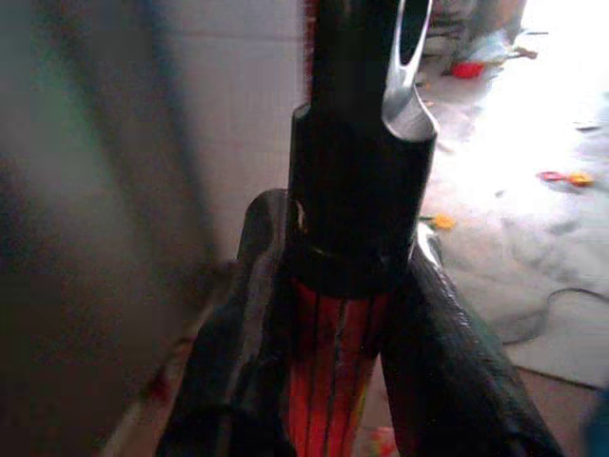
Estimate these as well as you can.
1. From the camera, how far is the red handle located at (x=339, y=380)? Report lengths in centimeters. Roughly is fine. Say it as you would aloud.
Eight centimetres.
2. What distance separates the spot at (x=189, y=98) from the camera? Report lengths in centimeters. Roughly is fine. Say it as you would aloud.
Eighty-nine centimetres.
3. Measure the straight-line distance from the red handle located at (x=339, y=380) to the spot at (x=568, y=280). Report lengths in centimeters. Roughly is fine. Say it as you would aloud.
One hundred forty-three centimetres.
